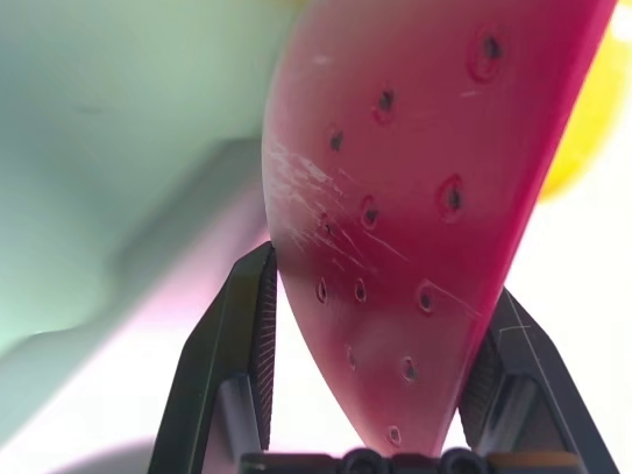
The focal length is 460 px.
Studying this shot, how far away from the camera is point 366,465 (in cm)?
6.2

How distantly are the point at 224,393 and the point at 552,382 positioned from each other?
0.059 metres

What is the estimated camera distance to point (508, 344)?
9.1cm

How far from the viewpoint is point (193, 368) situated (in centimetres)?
8.3

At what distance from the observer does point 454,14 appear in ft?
0.211

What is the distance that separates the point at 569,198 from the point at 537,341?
0.267 m

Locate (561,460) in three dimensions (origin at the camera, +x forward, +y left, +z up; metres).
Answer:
(0.061, -0.033, -0.030)

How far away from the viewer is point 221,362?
0.084 meters

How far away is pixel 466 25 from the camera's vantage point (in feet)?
0.207

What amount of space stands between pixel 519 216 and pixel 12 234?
159mm

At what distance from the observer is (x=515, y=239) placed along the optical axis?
0.216 feet

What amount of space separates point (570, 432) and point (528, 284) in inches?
10.48

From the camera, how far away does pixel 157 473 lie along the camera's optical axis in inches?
2.67

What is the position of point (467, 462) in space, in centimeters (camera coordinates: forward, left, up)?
(6.1, -2.0, -3.0)

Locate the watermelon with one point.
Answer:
(419,157)
